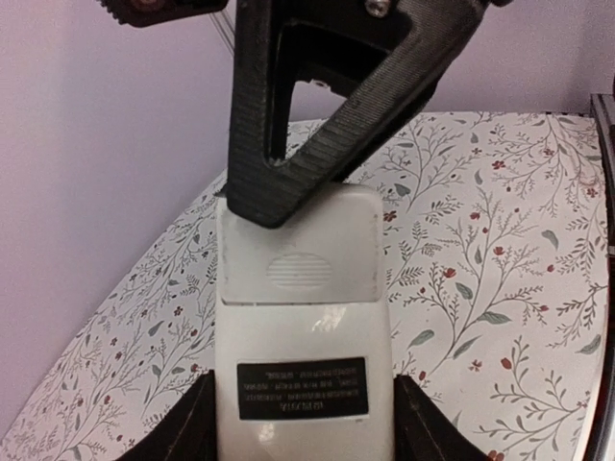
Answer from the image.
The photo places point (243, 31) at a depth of 73 mm.
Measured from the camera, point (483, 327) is 242 mm away.
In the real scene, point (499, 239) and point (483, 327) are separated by 101 mm, point to point.
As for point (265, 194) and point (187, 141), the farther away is point (187, 141).
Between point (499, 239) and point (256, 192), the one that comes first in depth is point (256, 192).
